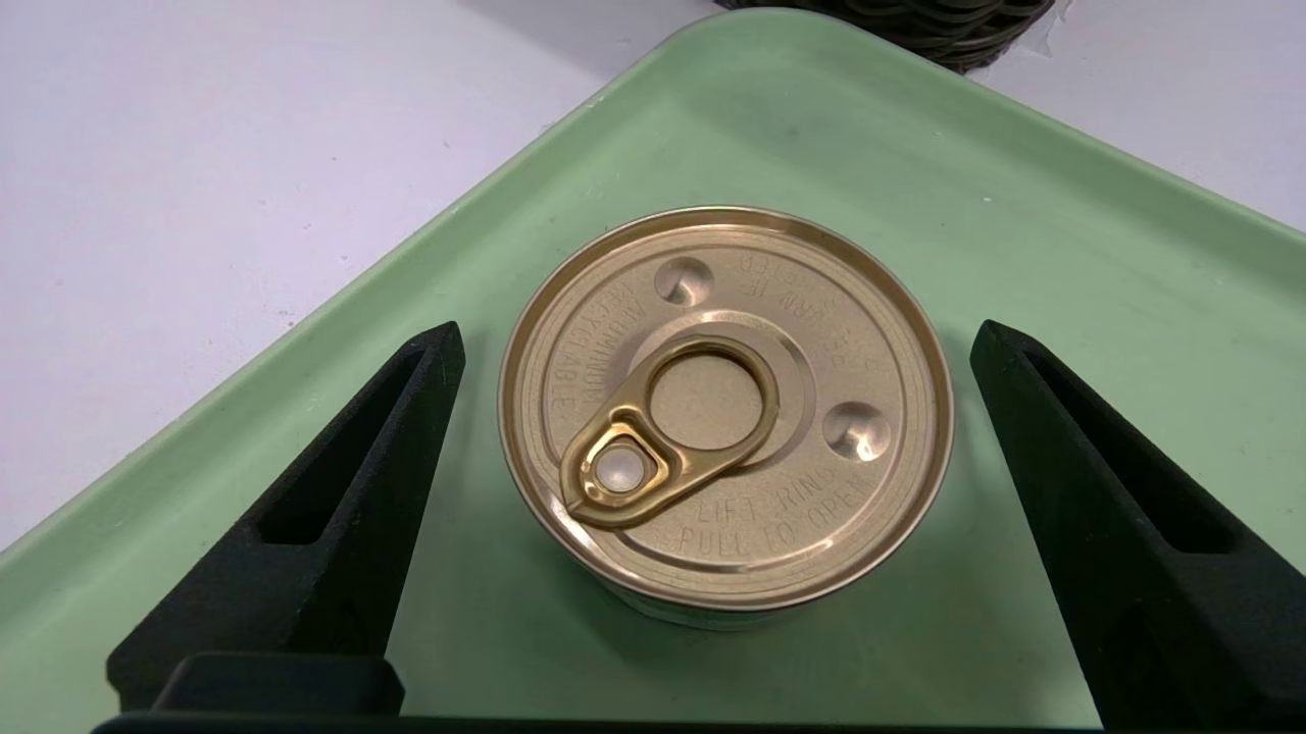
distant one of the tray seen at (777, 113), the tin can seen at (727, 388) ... tray
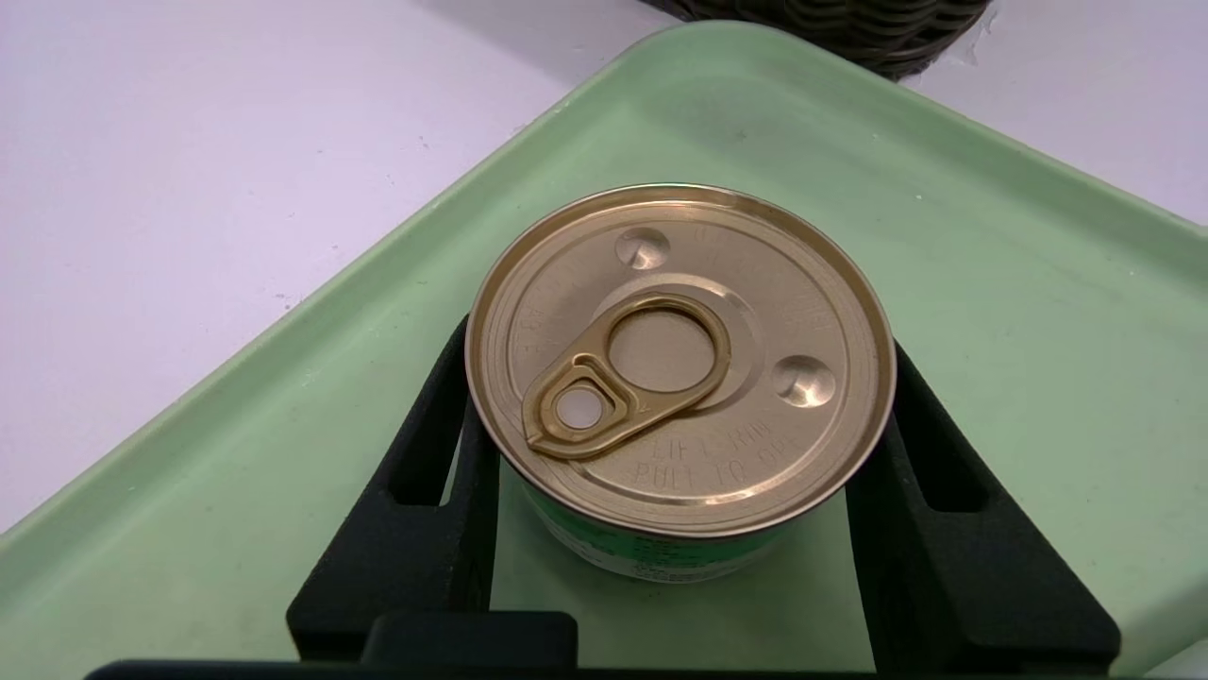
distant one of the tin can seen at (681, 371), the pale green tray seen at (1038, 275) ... pale green tray
